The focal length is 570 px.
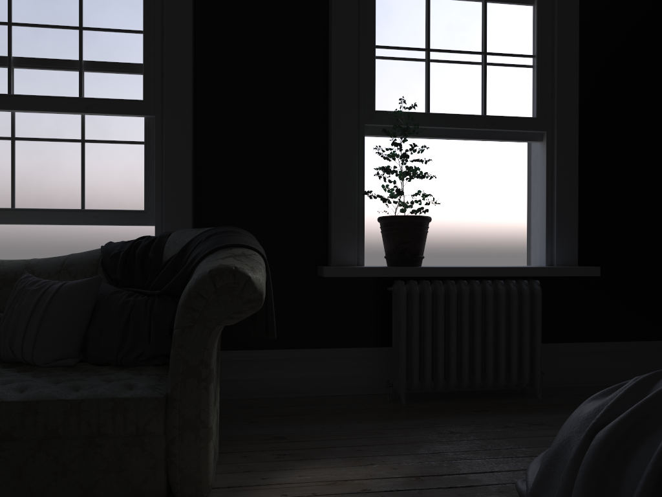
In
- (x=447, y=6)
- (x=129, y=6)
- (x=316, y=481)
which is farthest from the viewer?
(x=447, y=6)

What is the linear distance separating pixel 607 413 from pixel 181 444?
1554mm

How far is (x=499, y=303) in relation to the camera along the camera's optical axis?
12.8 ft

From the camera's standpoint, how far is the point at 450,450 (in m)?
2.91

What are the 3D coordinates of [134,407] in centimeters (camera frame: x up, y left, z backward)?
(-58, 78, -227)

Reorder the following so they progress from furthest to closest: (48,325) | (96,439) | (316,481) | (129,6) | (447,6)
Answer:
(447,6)
(129,6)
(48,325)
(316,481)
(96,439)

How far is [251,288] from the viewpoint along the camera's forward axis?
7.54ft

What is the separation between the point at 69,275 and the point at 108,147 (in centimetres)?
106

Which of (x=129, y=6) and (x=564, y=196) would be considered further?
(x=564, y=196)

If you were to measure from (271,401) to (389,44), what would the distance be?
8.55 feet

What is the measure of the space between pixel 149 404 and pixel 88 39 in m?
2.62

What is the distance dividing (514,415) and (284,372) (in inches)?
60.6

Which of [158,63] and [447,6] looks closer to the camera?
[158,63]

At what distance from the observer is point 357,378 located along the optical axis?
4.07 m

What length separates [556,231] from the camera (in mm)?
4195

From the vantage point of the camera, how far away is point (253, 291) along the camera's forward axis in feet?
7.56

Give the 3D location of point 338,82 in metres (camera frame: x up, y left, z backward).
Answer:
(1.22, -0.05, -3.93)

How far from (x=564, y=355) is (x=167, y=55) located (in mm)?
3548

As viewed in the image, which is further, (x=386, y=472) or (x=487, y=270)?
(x=487, y=270)

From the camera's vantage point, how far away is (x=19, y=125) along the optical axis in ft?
12.2

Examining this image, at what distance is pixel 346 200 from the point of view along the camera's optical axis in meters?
3.94

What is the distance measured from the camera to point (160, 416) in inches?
89.6

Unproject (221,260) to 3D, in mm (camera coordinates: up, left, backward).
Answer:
(-2, 469, -2454)
